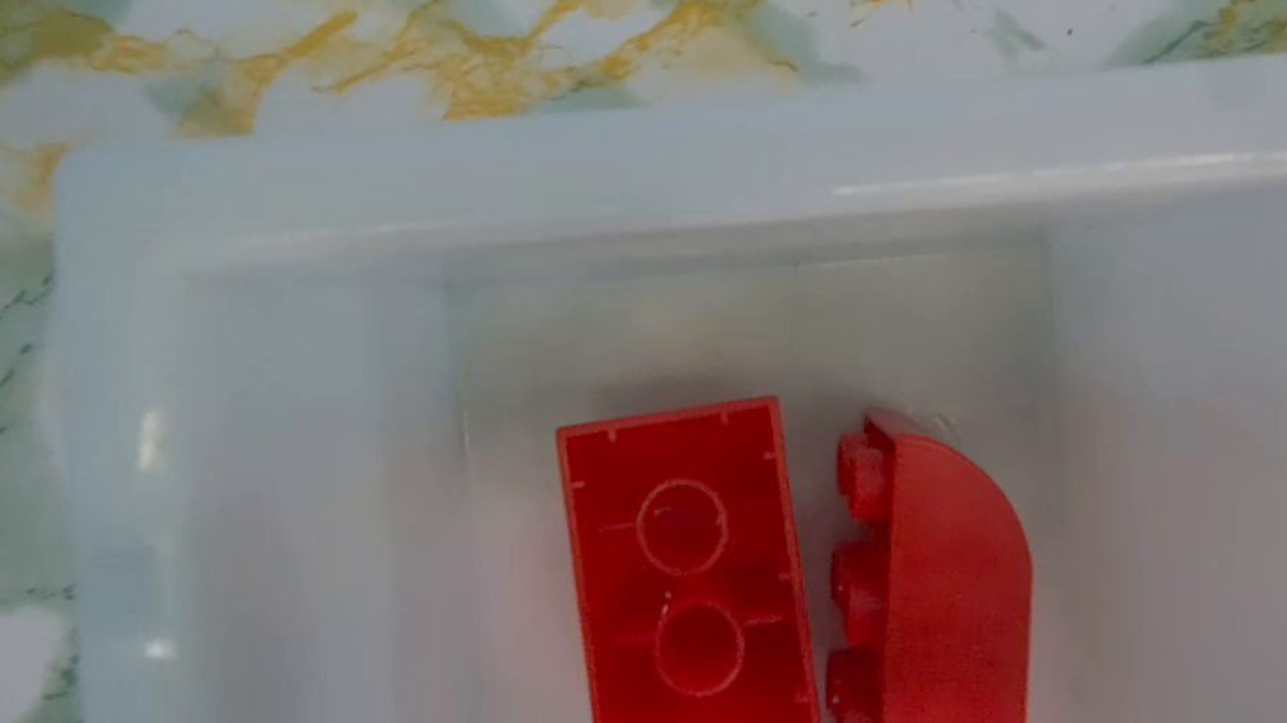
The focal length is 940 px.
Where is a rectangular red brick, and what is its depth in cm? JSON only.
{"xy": [686, 591], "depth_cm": 13.5}
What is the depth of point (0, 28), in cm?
15.9
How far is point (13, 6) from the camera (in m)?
0.159
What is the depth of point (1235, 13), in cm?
15.9
